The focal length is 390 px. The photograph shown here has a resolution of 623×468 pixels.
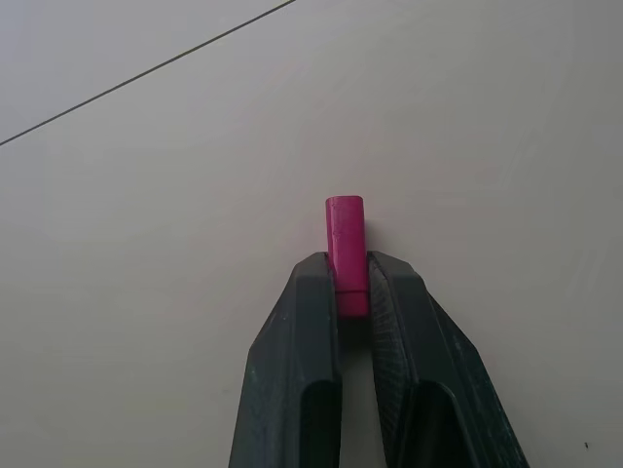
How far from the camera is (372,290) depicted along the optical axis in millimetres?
88

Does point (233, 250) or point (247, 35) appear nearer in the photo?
point (233, 250)

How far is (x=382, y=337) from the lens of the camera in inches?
3.02

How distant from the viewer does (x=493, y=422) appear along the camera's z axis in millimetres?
57

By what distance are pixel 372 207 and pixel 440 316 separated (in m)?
0.046

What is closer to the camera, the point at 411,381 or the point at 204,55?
the point at 411,381

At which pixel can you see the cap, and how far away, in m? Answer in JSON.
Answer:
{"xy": [348, 239], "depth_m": 0.094}

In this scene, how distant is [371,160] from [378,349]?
0.058m

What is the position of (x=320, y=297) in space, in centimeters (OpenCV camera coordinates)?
(0.2, 1.2, 7.2)

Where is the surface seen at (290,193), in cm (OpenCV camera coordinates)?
(-0.6, -1.3, 11.4)

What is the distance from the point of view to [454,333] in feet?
0.225

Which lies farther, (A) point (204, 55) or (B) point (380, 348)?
(A) point (204, 55)

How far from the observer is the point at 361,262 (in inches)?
3.63

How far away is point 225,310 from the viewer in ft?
0.340

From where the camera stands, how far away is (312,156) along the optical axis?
11.8cm

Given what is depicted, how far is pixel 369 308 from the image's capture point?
0.295 ft

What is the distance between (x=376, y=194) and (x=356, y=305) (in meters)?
0.036

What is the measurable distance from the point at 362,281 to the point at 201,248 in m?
0.048
